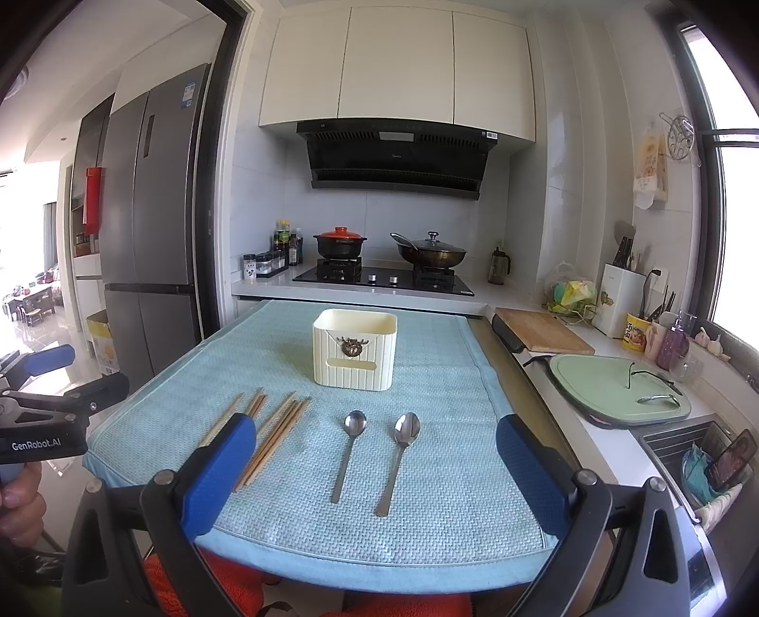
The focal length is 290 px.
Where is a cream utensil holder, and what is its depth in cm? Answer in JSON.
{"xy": [354, 343], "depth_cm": 54.1}
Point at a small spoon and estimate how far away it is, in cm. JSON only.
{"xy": [354, 425], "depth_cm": 45.4}
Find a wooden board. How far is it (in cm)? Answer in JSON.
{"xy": [539, 331], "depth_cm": 73.0}
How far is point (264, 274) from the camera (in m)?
1.222
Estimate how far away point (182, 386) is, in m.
0.522
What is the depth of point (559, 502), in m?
0.060
